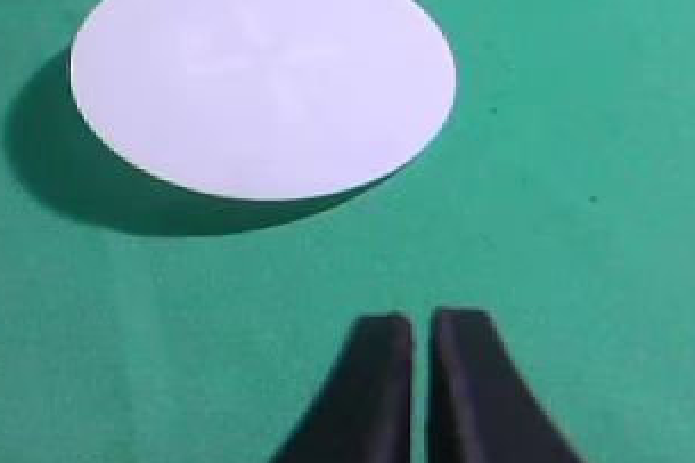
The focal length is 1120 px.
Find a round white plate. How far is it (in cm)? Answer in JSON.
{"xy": [263, 74], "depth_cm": 34.4}
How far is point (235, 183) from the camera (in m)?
0.309
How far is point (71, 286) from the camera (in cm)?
29.0
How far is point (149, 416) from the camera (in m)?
0.259
